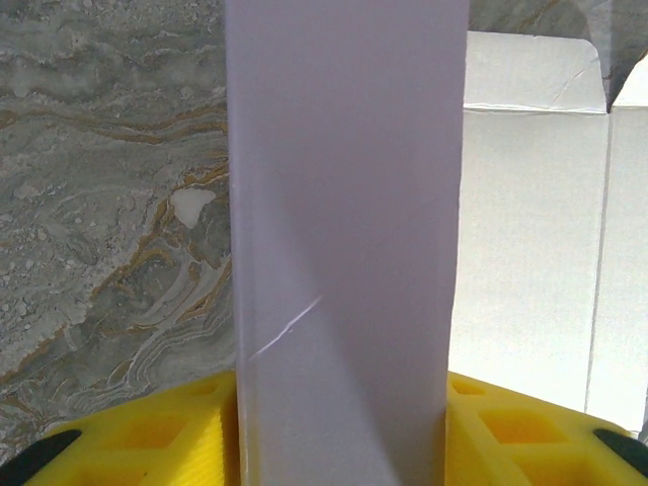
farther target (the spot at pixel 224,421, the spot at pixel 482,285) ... The spot at pixel 482,285
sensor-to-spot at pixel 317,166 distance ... 0.061 m
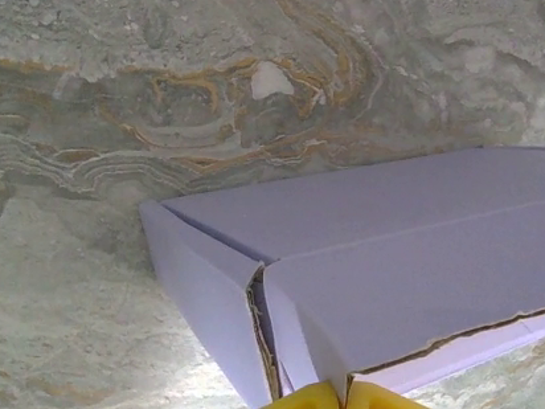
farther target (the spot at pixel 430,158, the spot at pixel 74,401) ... The spot at pixel 430,158
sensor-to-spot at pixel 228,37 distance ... 0.248 m
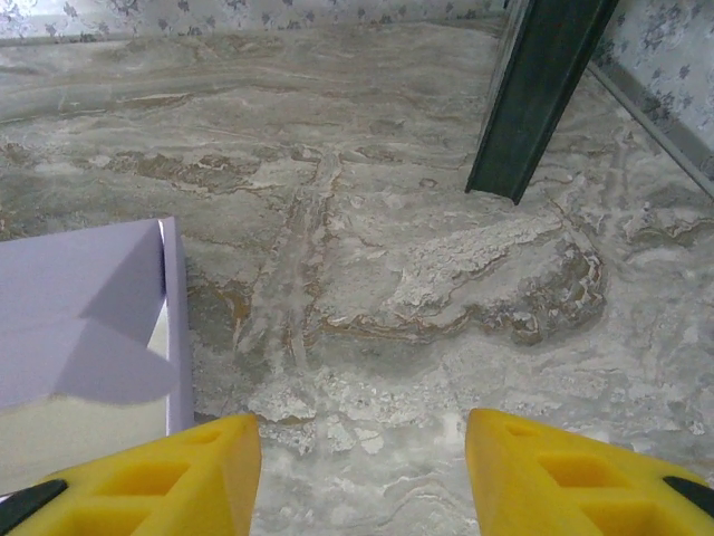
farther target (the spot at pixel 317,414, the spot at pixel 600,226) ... The spot at pixel 600,226
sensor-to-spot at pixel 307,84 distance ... 0.428 m
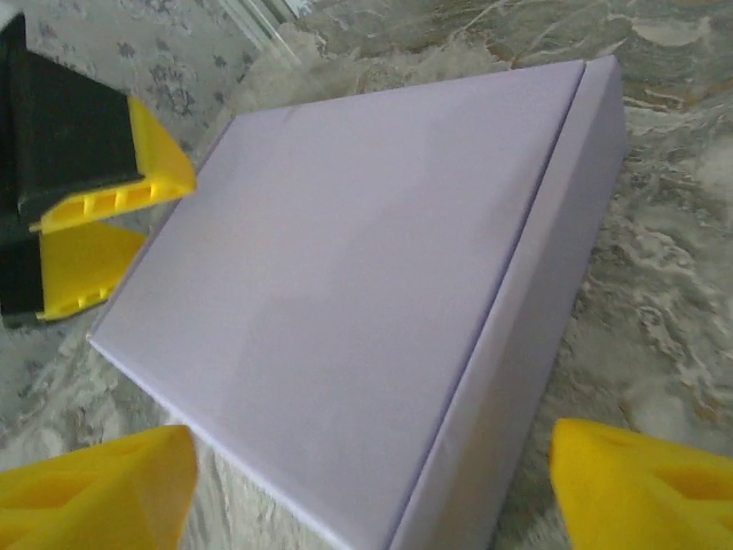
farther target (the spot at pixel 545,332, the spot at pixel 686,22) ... The spot at pixel 686,22
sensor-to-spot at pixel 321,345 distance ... 0.128 m
